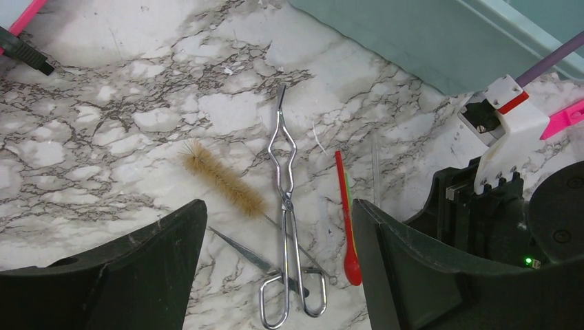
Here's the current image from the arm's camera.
- After turning this image 90 degrees to the right, is the pink strip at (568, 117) in the bottom or top half?
- Bottom
- If you guide a person sharing the camera's view toward the teal bin at (459, 41) by clock directions, with 12 straight ahead, is it closer to 9 o'clock or 3 o'clock?
- 3 o'clock
